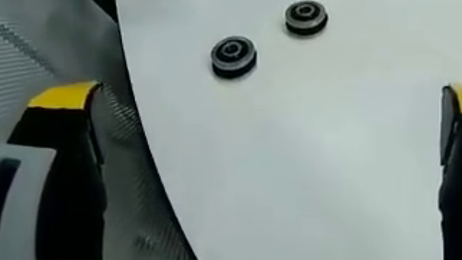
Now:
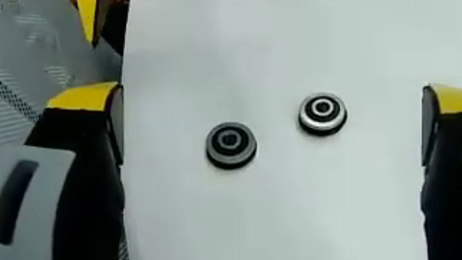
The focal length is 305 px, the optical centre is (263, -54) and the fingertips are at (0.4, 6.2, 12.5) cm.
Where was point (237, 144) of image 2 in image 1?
[238, 51]
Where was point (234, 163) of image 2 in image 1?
[237, 69]
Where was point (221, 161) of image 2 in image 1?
[226, 69]
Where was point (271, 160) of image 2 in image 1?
[268, 62]
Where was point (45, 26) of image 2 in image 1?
out of view
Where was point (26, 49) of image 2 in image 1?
[35, 7]
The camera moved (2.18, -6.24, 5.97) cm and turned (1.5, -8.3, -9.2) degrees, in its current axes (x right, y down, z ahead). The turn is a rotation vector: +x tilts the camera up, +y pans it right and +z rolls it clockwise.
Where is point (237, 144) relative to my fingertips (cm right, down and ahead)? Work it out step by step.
Same point in image 1: (238, 51)
Lens distortion: too large to triangulate
Estimated depth ≈ 21.1 cm
Right of the camera ≈ -2.2 cm
Down from the camera ≈ 16.2 cm
Offset = (right, down, depth) − fingertips = (-2.2, 16.2, 21.1) − (0.4, 6.2, 12.5) = (-2.6, 10.0, 8.6) cm
Between the fingers? no
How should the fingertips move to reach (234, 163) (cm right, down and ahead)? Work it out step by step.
Same point in image 1: (237, 69)
Lens distortion: too large to triangulate
Estimated depth ≈ 19.7 cm
Right of the camera ≈ -2.4 cm
Down from the camera ≈ 17.3 cm
Offset = (right, down, depth) − fingertips = (-2.4, 17.3, 19.7) − (0.4, 6.2, 12.5) = (-2.8, 11.1, 7.2) cm
Between the fingers? no
